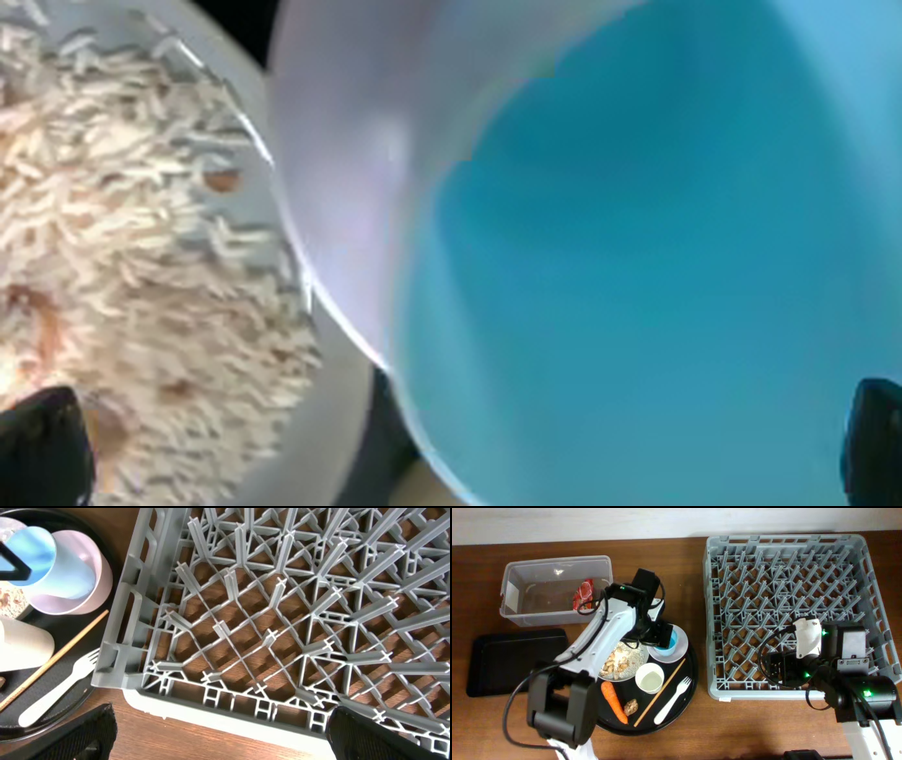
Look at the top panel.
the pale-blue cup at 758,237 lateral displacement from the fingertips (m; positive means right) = 0.044
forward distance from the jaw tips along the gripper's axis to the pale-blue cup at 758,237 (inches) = 1.4
